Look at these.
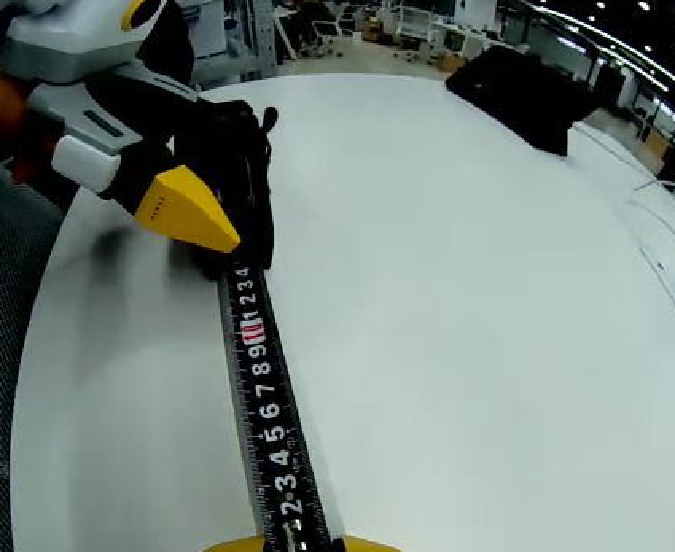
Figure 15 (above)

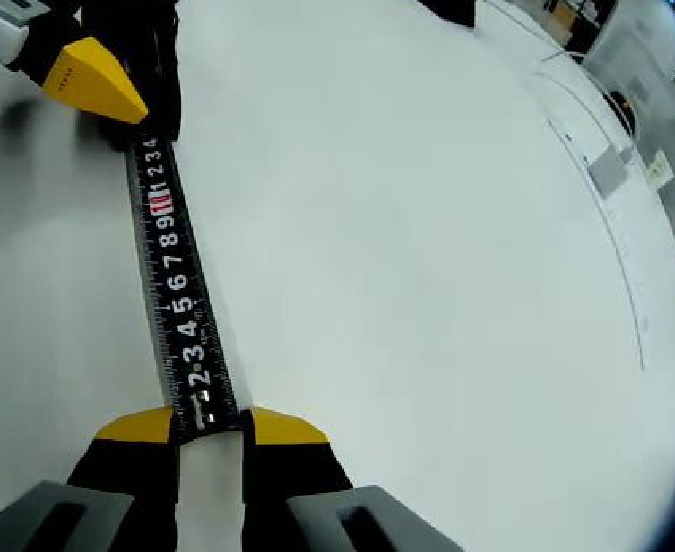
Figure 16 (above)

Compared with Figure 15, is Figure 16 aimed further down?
yes
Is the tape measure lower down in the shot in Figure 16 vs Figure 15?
no
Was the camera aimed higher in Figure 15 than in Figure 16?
yes
